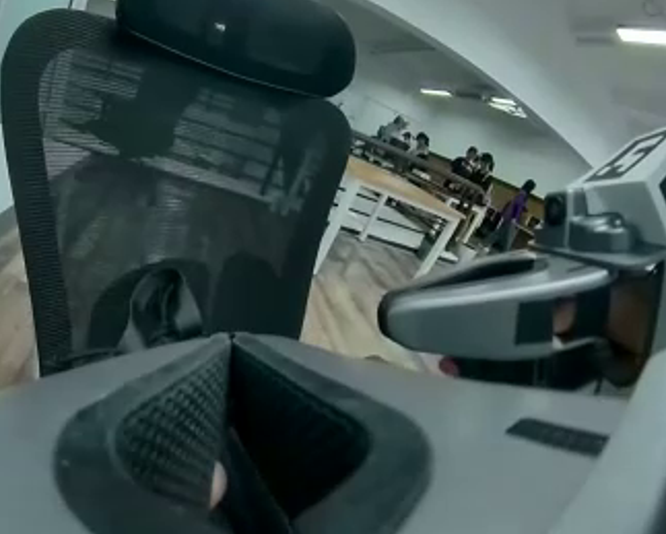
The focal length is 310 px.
depth of the spot at (297, 308)
[cm] Leave out the unit.
=> 58.4
Where along the depth axis is the spot at (229, 213), counting from the camera in cm? Leave out the unit.
=> 39.9
Of the two, the spot at (1, 17) and the spot at (471, 349), which is closest to the camera?
=> spot at (471, 349)
Depth of the spot at (71, 295) from the viewer in cm? Leave out the unit.
=> 25.5
camera to the spot at (396, 135) distance pls
[cm] Leave out the unit.
=> 428.9
What distance separates the spot at (95, 124) from the camera in cm? Leave out the unit.
=> 22.0
